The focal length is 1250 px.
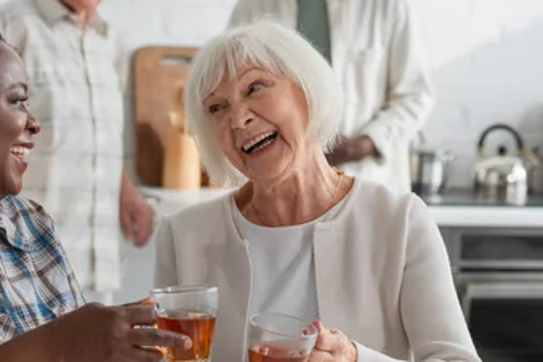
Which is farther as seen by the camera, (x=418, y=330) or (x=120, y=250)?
(x=120, y=250)

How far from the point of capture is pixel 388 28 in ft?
11.7

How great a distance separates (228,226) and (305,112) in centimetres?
22

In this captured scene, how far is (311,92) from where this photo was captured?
2.02 metres

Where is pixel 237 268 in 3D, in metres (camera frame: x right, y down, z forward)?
(-0.05, 0.14, 2.00)

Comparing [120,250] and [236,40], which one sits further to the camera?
[120,250]

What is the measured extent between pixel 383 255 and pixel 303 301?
0.15 meters

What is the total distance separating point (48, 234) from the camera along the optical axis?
182 cm

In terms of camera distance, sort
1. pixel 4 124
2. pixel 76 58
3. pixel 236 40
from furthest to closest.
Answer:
pixel 76 58
pixel 236 40
pixel 4 124

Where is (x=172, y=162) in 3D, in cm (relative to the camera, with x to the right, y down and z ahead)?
(-31, -6, 390)

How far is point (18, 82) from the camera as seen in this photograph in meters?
1.67

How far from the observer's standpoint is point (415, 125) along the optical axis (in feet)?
11.7

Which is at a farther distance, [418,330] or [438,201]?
[438,201]

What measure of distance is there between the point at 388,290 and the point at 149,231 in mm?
1707

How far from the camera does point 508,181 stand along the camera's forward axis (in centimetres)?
405

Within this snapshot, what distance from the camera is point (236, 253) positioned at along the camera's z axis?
2014mm

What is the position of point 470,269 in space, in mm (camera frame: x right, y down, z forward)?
(603, 270, 3785)

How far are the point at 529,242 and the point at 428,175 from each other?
417mm

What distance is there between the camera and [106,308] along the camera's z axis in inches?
56.1

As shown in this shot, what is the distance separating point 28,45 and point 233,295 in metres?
1.50

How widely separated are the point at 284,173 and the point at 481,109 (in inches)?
98.2

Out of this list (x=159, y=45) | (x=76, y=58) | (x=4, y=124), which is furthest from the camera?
(x=159, y=45)

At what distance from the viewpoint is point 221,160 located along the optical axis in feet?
6.93
